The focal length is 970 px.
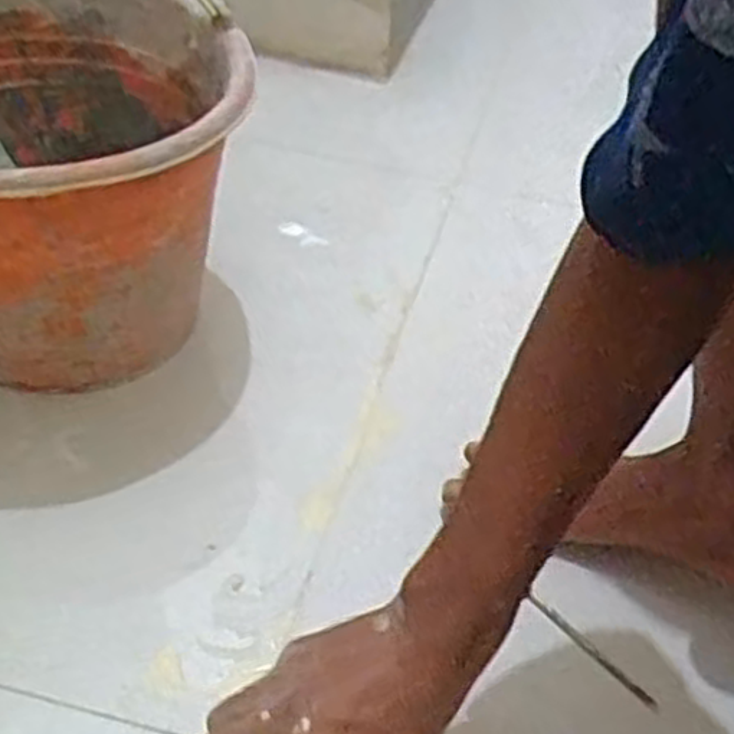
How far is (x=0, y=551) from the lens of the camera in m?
0.579

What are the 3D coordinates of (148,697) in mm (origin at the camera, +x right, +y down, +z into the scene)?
(-120, 181, 513)

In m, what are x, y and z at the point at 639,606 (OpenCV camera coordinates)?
(0.165, 0.145, 0.573)

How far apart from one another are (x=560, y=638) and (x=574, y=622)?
15 millimetres

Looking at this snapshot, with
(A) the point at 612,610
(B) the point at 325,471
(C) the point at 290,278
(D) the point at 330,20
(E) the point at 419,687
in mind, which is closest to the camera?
(E) the point at 419,687

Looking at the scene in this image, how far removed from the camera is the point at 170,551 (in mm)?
587

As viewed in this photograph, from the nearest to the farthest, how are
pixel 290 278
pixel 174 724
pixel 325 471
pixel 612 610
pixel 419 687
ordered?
pixel 419 687, pixel 174 724, pixel 612 610, pixel 325 471, pixel 290 278

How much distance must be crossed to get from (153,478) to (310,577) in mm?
130

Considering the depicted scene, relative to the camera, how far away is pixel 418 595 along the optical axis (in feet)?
1.425

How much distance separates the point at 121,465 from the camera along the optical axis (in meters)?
0.649

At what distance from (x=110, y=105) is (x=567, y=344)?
1.586ft

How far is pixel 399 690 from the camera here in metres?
0.401

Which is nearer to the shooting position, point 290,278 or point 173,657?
point 173,657

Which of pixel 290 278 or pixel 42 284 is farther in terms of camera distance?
pixel 290 278

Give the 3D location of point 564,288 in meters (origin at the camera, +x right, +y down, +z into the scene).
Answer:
(0.087, -0.033, 0.437)

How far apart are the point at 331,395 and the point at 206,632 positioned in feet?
0.746

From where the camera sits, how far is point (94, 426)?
2.193ft

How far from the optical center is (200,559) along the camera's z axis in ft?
1.924

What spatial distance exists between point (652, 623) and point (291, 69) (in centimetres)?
67.4

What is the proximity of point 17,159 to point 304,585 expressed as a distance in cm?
41.2

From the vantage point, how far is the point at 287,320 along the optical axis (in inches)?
29.94

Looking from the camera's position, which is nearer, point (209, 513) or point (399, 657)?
point (399, 657)

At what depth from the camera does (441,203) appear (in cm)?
91.7
